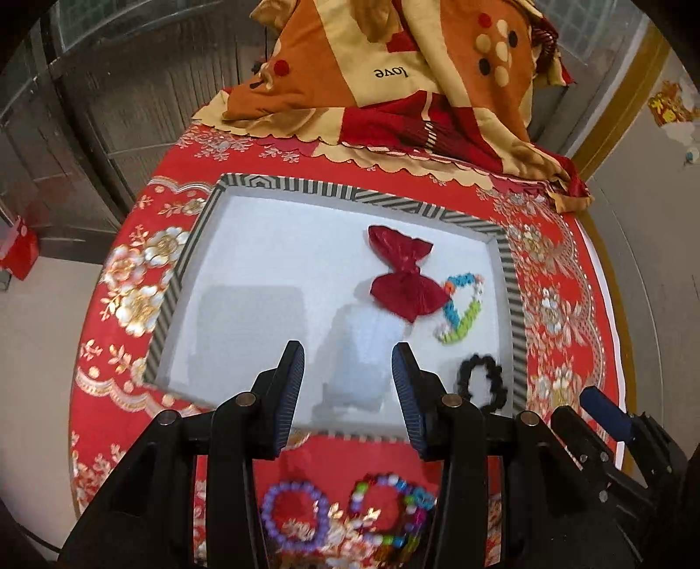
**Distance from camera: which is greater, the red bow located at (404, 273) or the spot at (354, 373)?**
the red bow located at (404, 273)

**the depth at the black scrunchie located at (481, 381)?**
approximately 23.0 cm

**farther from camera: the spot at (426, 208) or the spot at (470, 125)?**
the spot at (470, 125)

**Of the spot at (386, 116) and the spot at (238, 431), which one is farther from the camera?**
the spot at (386, 116)

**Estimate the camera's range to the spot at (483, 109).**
approximately 33.0 cm

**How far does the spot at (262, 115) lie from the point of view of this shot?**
approximately 35.2 cm

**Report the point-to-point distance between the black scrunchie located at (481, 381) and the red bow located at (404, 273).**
approximately 13.2 cm

